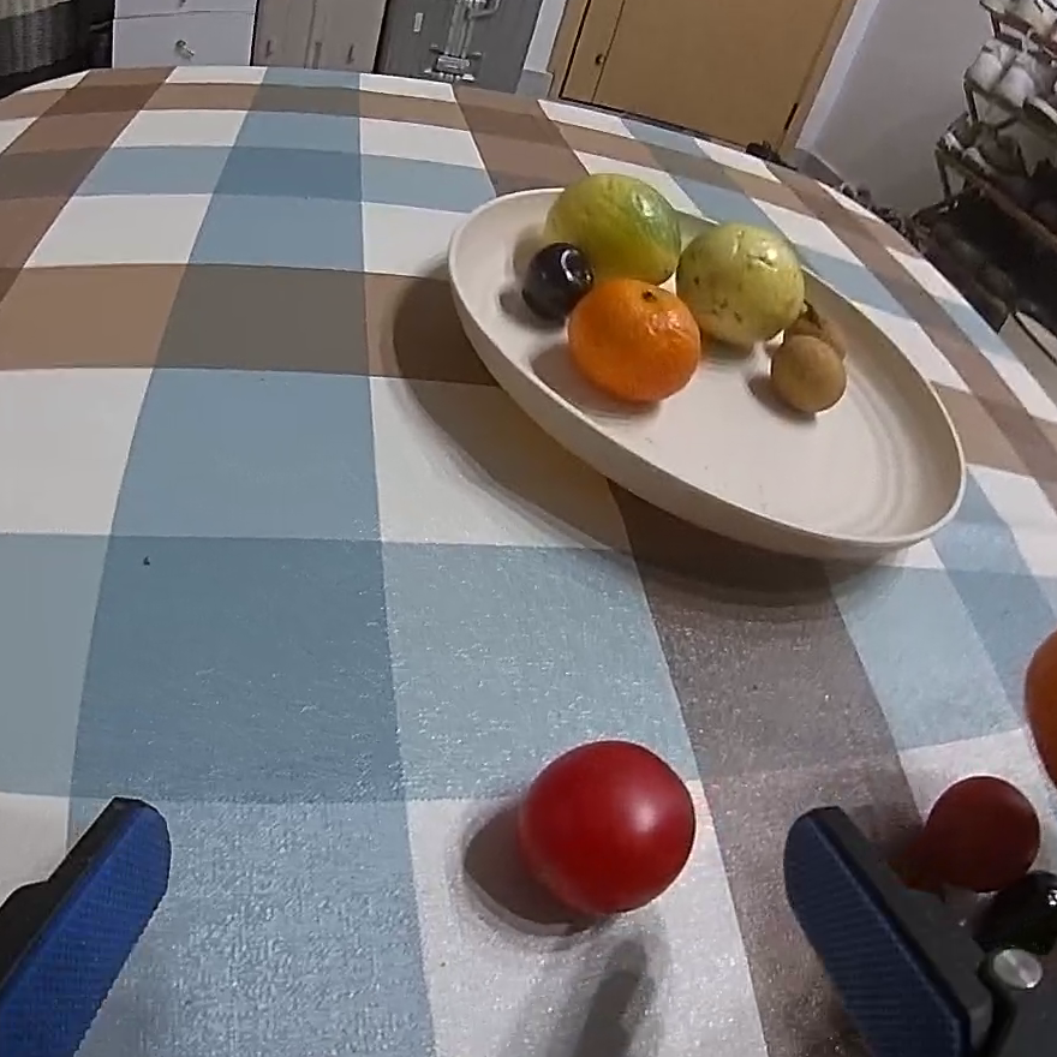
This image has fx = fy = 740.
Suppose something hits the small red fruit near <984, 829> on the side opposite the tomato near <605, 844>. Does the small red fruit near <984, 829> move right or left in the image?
left
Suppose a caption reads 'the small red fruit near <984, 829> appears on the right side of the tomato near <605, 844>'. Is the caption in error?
no
